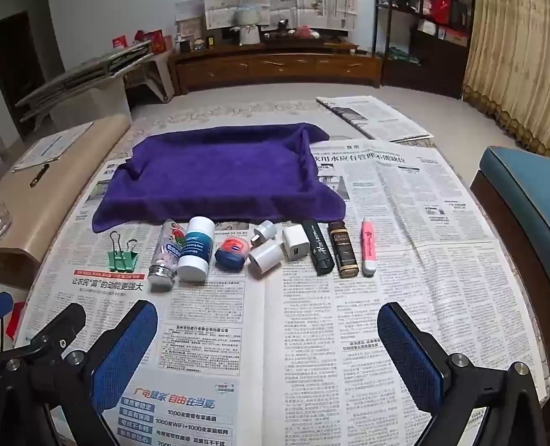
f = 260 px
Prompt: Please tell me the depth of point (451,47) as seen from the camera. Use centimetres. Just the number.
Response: 164.6

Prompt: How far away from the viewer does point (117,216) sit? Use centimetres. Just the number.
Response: 35.3

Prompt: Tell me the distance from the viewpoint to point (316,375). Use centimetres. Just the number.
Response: 21.3

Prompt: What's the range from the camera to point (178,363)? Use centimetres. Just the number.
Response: 22.2

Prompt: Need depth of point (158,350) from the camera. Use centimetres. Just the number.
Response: 22.9

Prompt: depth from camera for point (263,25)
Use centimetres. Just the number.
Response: 170.0

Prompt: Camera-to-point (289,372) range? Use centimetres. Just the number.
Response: 21.7

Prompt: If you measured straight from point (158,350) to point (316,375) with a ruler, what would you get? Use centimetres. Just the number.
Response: 16.4

